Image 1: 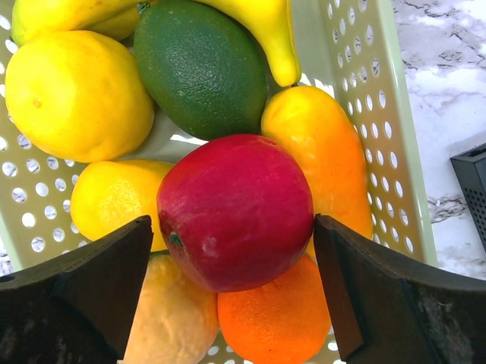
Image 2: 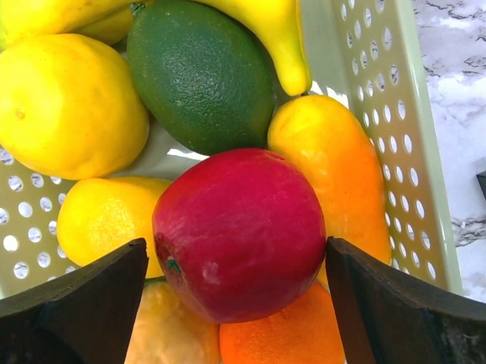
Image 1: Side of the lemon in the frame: left.
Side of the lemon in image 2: left.
